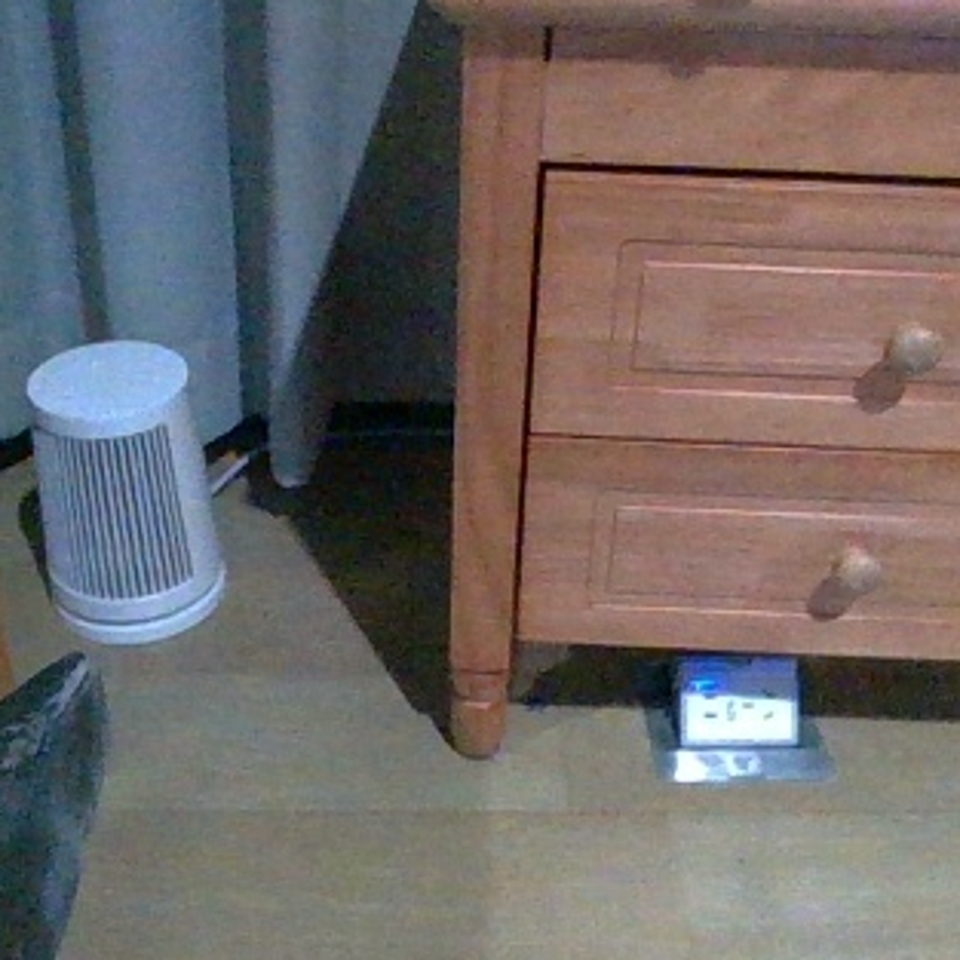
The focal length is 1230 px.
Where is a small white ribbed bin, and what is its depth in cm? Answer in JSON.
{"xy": [136, 572], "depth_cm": 87.1}
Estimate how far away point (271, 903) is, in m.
0.699
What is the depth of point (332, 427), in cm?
110.5
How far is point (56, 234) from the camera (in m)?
0.910
